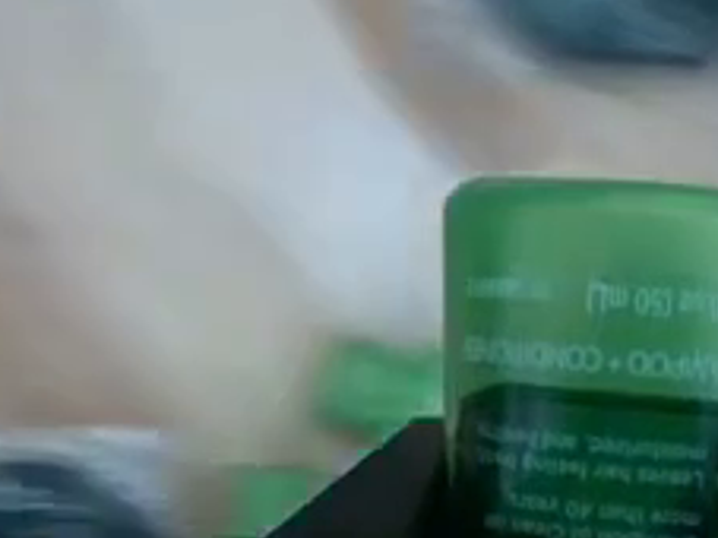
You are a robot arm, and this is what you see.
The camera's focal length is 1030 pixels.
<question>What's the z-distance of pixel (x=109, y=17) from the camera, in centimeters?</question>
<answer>The depth is 27.0 centimeters.</answer>
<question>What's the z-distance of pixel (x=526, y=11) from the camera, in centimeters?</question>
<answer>The depth is 28.4 centimeters.</answer>
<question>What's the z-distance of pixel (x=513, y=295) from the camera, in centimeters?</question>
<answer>The depth is 8.4 centimeters.</answer>
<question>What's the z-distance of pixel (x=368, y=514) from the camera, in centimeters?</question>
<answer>The depth is 8.1 centimeters.</answer>
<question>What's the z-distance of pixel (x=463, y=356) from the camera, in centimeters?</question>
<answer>The depth is 8.8 centimeters.</answer>
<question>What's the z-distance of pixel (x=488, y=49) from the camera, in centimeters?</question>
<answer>The depth is 28.2 centimeters.</answer>
